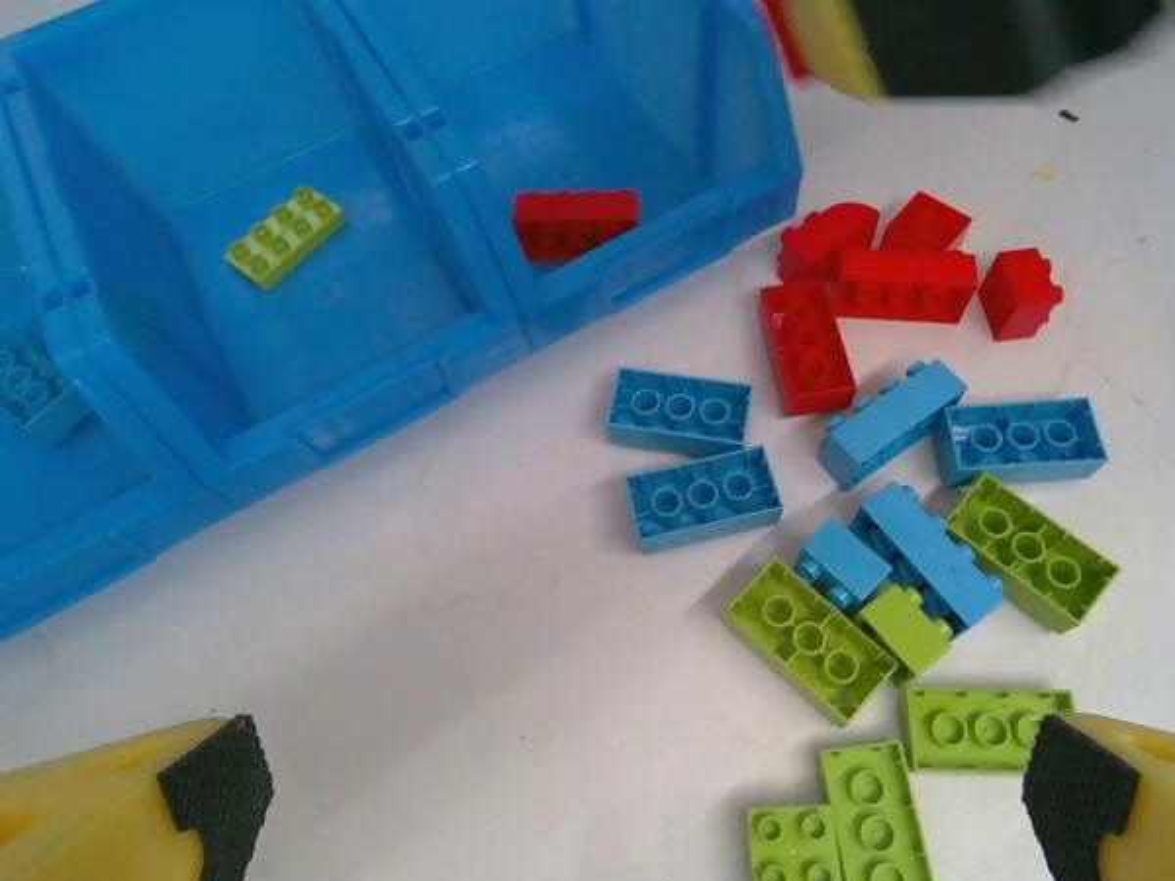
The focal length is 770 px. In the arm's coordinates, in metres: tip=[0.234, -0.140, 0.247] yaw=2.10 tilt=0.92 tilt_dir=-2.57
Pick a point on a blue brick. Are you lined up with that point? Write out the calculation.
Blue brick: at (886, 425)
Going straight down, the gripper lands at: (681, 824)
Error right in the picture: about 0.095 m
Error up in the picture: about 0.155 m
Picture right, in the arm's axes = (cos(yaw), sin(yaw)) = (cos(2.10), sin(2.10)) = (-0.505, 0.863)
Picture up, in the arm's axes = (-sin(yaw), cos(yaw)) = (-0.863, -0.505)
Move = error right * picture right + error up * picture up = 0.095 * (-0.505, 0.863) + 0.155 * (-0.863, -0.505) = (-0.182, 0.004) m
Target = tip + move = (0.234, -0.140) + (-0.182, 0.004) = (0.052, -0.136) m
Distance to move = sqrt((-0.182)^2 + 0.004^2) = 0.182 m
Lined up (within 0.02 m)? 0.182 >= 0.02, so no
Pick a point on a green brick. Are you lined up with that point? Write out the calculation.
Green brick: at (1054, 576)
Going straight down, the gripper lands at: (681, 824)
Error right in the picture: about 0.159 m
Error up in the picture: about 0.091 m
Picture right, in the arm's axes = (cos(yaw), sin(yaw)) = (cos(2.10), sin(2.10)) = (-0.505, 0.863)
Picture up, in the arm's axes = (-sin(yaw), cos(yaw)) = (-0.863, -0.505)
Move = error right * picture right + error up * picture up = 0.159 * (-0.505, 0.863) + 0.091 * (-0.863, -0.505) = (-0.159, 0.091) m
Target = tip + move = (0.234, -0.140) + (-0.159, 0.091) = (0.075, -0.049) m
Distance to move = sqrt((-0.159)^2 + 0.091^2) = 0.183 m
Lined up (within 0.02 m)? 0.183 >= 0.02, so no
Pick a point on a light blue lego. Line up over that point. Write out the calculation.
Light blue lego: at (690, 416)
Going straight down, the gripper lands at: (681, 824)
Error right in the picture: about 0.011 m
Error up in the picture: about 0.170 m
Picture right, in the arm's axes = (cos(yaw), sin(yaw)) = (cos(2.10), sin(2.10)) = (-0.505, 0.863)
Picture up, in the arm's axes = (-sin(yaw), cos(yaw)) = (-0.863, -0.505)
Move = error right * picture right + error up * picture up = 0.011 * (-0.505, 0.863) + 0.170 * (-0.863, -0.505) = (-0.152, -0.076) m
Target = tip + move = (0.234, -0.140) + (-0.152, -0.076) = (0.082, -0.216) m
Distance to move = sqrt((-0.152)^2 + (-0.076)^2) = 0.170 m
Already lined up (within 0.02 m)? 0.170 >= 0.02, so no
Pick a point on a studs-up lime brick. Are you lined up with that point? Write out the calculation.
Studs-up lime brick: at (302, 224)
Going straight down, the gripper lands at: (681, 824)
Error right in the picture: about -0.199 m
Error up in the picture: about 0.307 m
Picture right, in the arm's axes = (cos(yaw), sin(yaw)) = (cos(2.10), sin(2.10)) = (-0.505, 0.863)
Picture up, in the arm's axes = (-sin(yaw), cos(yaw)) = (-0.863, -0.505)
Move = error right * picture right + error up * picture up = -0.199 * (-0.505, 0.863) + 0.307 * (-0.863, -0.505) = (-0.164, -0.327) m
Target = tip + move = (0.234, -0.140) + (-0.164, -0.327) = (0.070, -0.467) m
Distance to move = sqrt((-0.164)^2 + (-0.327)^2) = 0.366 m
Lined up (within 0.02 m)? 0.366 >= 0.02, so no
